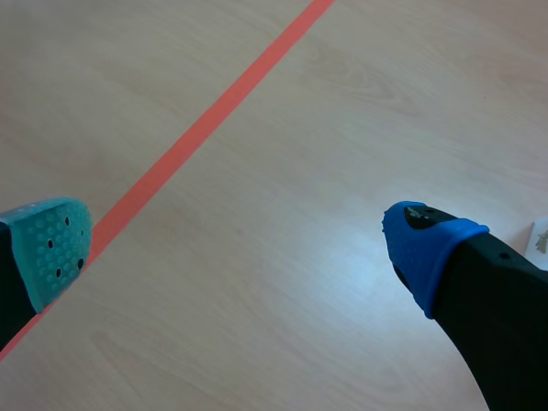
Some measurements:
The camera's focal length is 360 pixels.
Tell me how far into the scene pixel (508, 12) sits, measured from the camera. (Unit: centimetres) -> 44.1 cm
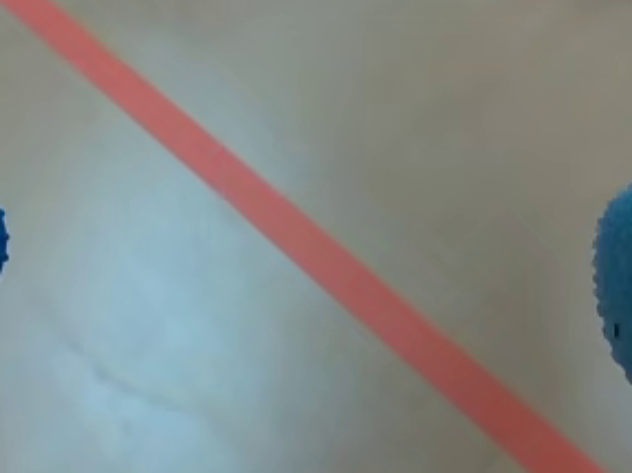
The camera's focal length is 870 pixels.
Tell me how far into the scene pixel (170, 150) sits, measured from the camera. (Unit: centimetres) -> 35.6 cm
